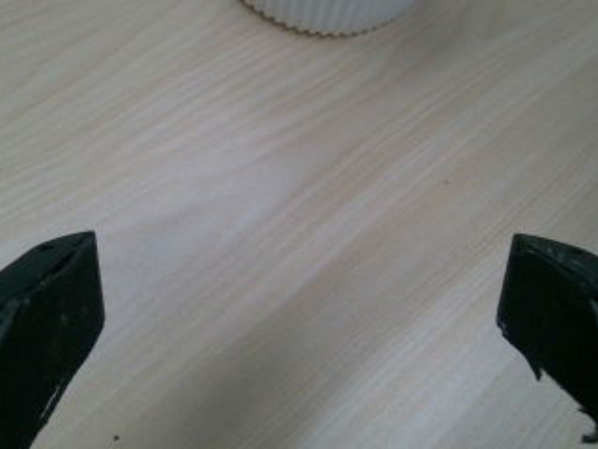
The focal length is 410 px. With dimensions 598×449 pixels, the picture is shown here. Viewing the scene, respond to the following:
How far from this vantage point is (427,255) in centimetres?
20.1

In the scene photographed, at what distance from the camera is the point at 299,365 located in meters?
0.169

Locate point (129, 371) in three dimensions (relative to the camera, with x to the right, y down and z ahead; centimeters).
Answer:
(-6.7, 5.8, 15.6)

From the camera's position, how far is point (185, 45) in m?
0.231

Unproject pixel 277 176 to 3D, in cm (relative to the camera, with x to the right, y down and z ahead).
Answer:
(-1.1, -2.4, 20.5)

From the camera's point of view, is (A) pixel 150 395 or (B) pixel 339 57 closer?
(A) pixel 150 395

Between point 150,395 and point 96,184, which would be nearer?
point 150,395

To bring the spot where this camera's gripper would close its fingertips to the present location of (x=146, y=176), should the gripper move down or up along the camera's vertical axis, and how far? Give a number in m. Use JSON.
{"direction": "up", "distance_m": 0.031}

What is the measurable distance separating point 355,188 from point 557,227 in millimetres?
108

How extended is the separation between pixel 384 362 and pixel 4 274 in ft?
0.486

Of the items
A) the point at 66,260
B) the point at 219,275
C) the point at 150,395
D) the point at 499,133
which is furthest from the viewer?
the point at 499,133

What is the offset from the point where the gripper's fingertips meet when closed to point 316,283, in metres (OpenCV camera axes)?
(0.008, 0.019, 0.071)

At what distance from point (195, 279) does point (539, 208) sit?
0.182m

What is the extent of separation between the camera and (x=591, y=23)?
301mm

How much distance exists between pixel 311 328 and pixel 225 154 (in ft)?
0.314

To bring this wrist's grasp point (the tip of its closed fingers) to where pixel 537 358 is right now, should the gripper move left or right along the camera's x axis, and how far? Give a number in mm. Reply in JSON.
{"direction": "right", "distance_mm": 47}

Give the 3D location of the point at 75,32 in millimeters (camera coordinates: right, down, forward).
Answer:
(-128, -110, 222)

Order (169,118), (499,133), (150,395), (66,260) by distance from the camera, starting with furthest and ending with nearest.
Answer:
1. (499,133)
2. (169,118)
3. (150,395)
4. (66,260)

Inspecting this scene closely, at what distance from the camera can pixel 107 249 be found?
17.4 cm

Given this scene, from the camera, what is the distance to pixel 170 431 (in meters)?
0.150

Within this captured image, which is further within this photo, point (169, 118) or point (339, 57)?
point (339, 57)

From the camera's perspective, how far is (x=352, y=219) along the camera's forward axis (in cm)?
20.2

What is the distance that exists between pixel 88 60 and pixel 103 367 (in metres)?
0.164

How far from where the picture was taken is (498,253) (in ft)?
0.683

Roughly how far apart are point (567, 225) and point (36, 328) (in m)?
0.243

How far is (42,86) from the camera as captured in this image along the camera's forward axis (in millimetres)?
203

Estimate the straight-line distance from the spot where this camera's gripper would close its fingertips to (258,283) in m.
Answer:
0.071
